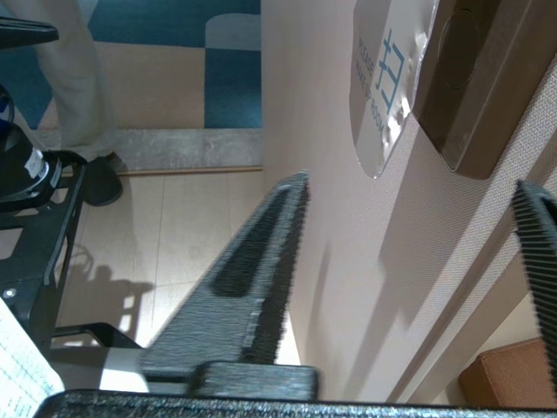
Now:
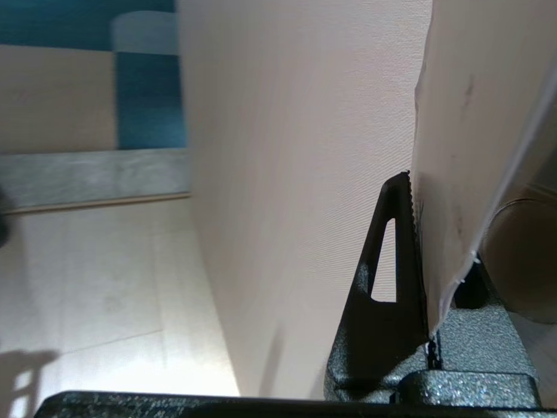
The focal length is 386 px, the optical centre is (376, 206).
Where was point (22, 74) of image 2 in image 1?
[136, 66]
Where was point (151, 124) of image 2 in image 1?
[233, 108]
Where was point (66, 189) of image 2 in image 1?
[164, 158]
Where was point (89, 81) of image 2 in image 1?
[186, 72]
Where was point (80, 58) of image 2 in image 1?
[179, 53]
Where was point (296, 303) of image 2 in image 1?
[341, 208]
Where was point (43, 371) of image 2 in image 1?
[142, 298]
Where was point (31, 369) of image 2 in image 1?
[134, 295]
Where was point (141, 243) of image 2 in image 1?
[220, 205]
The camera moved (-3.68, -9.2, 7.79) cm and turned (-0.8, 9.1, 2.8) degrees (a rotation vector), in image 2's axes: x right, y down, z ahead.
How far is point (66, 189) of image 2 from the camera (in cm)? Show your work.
Match in image 1: (164, 158)
Lens distortion: small
Without the rotation = (164, 158) rotated by (0.8, -9.1, -2.8) degrees = (73, 160)
Shift in y = 160 - 189 = -29 px
Pixels from centre = 160 - 206 = -46 px
Depth = (focal length * move down - pixels from centre * move ahead) / shift = (386 * (-9.2) - (-46) * 7.79) / (-29) = (-3551.2 - (-358.34)) / (-29) = -3192.86 / (-29) = 110.1 cm
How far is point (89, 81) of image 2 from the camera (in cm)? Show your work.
Match in image 1: (186, 72)
Lens distortion: small
Without the rotation = (186, 72) rotated by (0.8, -9.1, -2.8) degrees = (94, 64)
Shift in y = 64 - 81 = -17 px
Pixels from centre = 64 - 206 = -142 px
Depth = (focal length * move down - pixels from centre * move ahead) / shift = (386 * (-9.2) - (-142) * 7.79) / (-17) = (-3551.2 - (-1106.18)) / (-17) = -2445.02 / (-17) = 143.8 cm
